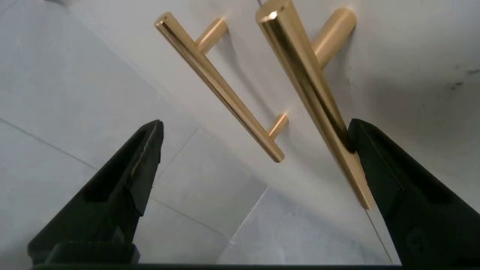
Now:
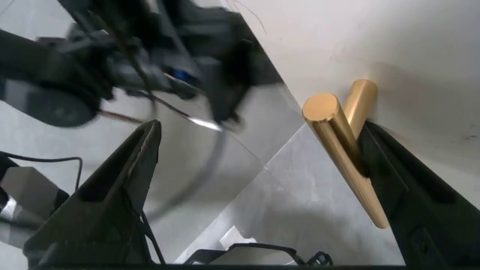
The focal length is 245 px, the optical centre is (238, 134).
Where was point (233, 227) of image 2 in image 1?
out of view
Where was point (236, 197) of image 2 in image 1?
out of view
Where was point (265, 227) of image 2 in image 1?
out of view
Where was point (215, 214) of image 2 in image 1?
out of view
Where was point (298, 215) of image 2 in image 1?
out of view
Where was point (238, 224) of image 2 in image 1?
out of view
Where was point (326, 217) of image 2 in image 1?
out of view
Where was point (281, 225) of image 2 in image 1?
out of view
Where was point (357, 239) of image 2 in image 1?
out of view
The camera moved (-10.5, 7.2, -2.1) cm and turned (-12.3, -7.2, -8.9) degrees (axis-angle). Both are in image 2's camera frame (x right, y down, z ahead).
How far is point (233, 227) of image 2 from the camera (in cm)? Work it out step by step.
Match in image 1: out of view, so can't triangulate
Depth ≈ 90.8 cm
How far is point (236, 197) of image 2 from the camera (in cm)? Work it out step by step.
Match in image 1: out of view, so can't triangulate
Depth ≈ 87.7 cm
